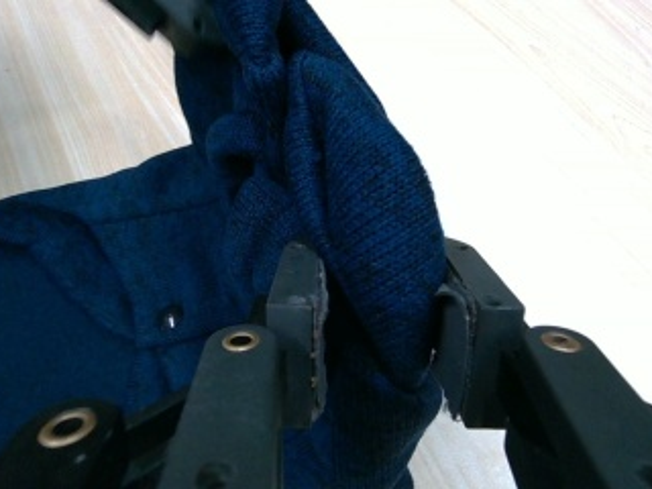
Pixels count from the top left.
How far is the spot at (610, 365) located from the spot at (17, 64) (inches)? -> 14.6 in
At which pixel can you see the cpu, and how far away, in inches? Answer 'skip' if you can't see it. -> skip
